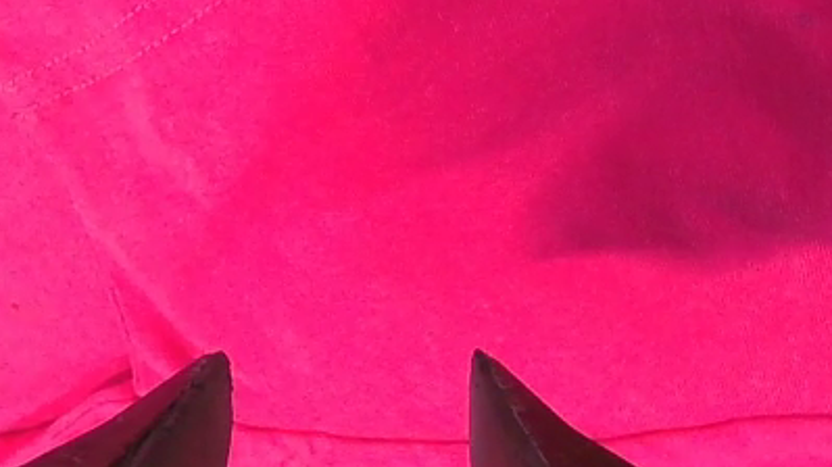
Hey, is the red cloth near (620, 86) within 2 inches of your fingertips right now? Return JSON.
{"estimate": false}
